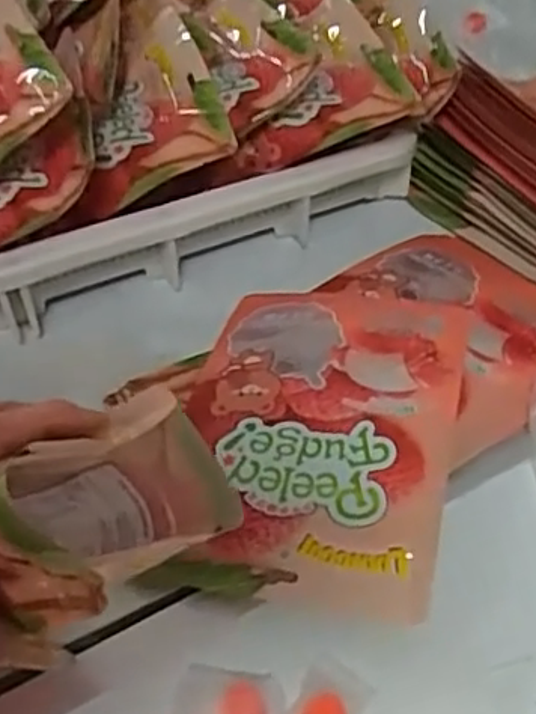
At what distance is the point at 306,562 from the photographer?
44.6 centimetres

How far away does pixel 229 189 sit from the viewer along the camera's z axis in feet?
1.914

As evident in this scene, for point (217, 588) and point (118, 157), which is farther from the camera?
point (118, 157)

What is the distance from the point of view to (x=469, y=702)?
0.399 m

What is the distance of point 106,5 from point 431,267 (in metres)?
0.321

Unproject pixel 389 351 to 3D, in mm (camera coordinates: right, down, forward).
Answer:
(78, -4, 538)

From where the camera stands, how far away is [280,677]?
414mm

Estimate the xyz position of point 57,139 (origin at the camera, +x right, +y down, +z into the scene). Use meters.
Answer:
(-0.126, -0.134, 0.539)

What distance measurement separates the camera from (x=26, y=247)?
1.791ft

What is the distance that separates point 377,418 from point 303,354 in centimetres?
7.1

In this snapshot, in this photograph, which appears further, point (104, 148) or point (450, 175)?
point (450, 175)

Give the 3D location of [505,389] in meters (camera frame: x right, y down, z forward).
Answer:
(0.147, 0.020, 0.514)

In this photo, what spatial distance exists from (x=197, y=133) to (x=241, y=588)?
0.924 ft

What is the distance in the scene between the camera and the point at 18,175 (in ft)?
1.763

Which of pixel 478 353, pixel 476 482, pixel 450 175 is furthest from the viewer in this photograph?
pixel 450 175

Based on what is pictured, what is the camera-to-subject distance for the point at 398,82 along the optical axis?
0.603m

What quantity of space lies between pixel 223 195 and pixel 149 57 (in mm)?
130

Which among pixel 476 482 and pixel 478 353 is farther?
pixel 478 353

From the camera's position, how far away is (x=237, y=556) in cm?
45.1

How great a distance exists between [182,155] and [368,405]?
195 millimetres

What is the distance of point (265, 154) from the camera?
1.952 feet

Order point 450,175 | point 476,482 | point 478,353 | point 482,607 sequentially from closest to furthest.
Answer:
point 482,607 → point 476,482 → point 478,353 → point 450,175

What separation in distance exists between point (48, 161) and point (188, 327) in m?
0.145
